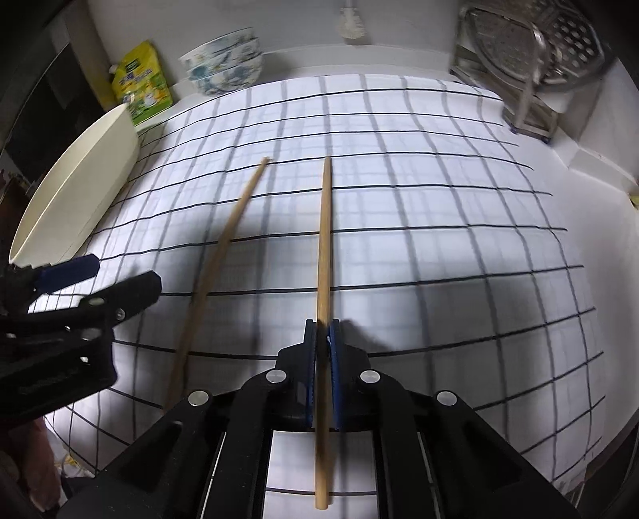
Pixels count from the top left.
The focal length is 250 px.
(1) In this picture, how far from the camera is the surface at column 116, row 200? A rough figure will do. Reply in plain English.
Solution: The camera is 8 inches from the surface at column 116, row 200.
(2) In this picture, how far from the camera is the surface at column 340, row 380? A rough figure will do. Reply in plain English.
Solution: The camera is 3 inches from the surface at column 340, row 380.
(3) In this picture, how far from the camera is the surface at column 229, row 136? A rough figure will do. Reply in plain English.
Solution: The camera is 9 inches from the surface at column 229, row 136.
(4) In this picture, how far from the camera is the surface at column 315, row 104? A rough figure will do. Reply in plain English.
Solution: The camera is 9 inches from the surface at column 315, row 104.
